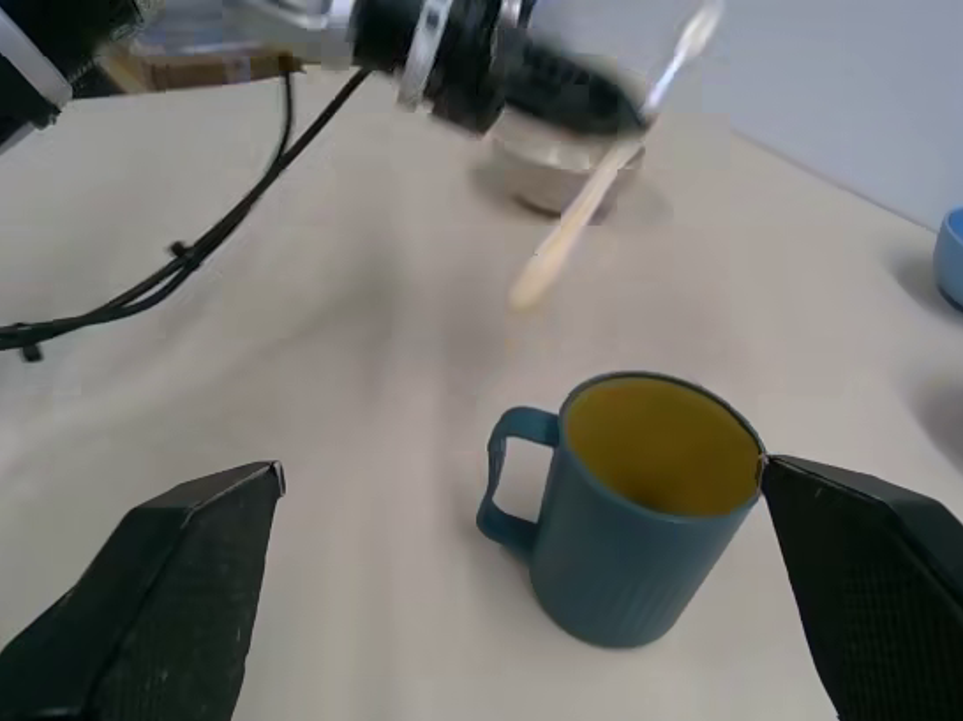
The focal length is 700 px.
Q: How wide does the mug at <619, 510> measure (mm)? Just the number.
A: 95
Q: What's the z-distance of the mug at <619, 510> from the camera (mm)? Just the number.
A: 233
